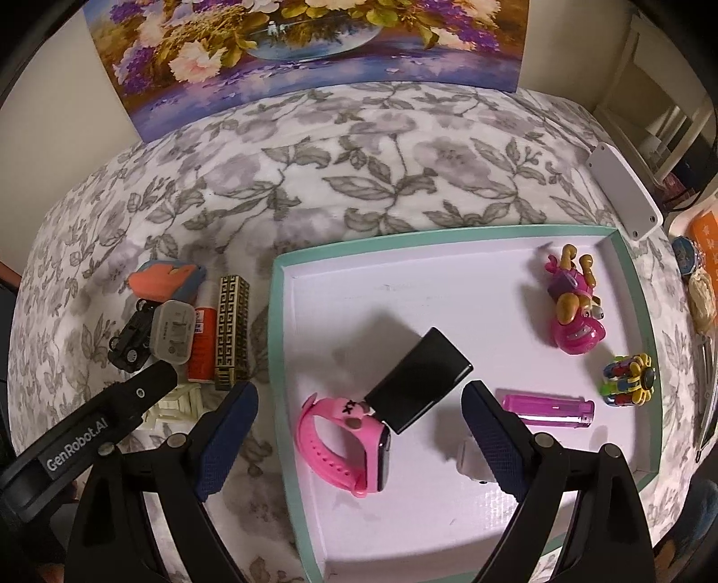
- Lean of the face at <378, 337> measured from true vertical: 89 deg
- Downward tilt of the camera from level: 69 deg
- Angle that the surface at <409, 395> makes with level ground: 6 deg
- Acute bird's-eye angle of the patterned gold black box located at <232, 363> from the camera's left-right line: 86 deg
